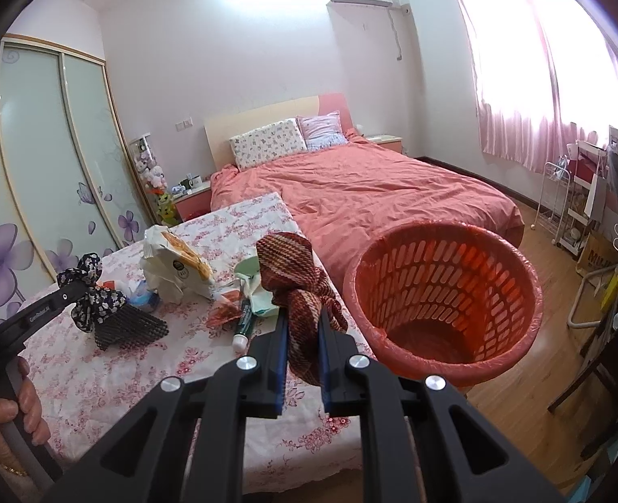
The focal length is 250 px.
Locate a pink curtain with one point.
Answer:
(526,73)

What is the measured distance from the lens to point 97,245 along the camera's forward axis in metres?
1.308

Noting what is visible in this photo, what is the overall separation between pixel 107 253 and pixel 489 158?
360.3cm

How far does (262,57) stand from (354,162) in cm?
157.0

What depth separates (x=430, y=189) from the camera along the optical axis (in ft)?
3.582

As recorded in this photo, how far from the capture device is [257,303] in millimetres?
281

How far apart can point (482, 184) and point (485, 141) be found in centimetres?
146.0

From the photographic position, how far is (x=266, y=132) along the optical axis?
2.143 meters

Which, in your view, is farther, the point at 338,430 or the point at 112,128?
the point at 112,128

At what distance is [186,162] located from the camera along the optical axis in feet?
7.370

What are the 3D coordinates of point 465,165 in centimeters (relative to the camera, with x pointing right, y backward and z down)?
(181.9, -233.8, -100.5)

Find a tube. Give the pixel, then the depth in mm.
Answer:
[244, 319], 260 mm

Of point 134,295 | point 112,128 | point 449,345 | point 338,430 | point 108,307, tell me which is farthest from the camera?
point 112,128

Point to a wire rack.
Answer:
(562,210)

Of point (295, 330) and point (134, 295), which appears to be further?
point (134, 295)

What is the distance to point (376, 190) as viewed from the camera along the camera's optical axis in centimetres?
119.3

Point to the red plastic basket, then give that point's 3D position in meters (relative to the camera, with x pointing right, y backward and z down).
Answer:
(446, 299), at (0.273, -0.433, 0.094)

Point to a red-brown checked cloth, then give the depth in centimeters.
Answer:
(296, 271), 11.9 centimeters

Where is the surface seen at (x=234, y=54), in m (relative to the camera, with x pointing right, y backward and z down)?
(-0.740, -1.841, -2.008)

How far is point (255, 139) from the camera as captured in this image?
83.89 inches

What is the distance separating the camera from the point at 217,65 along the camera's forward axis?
6.083 ft

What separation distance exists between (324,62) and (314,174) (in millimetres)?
1617
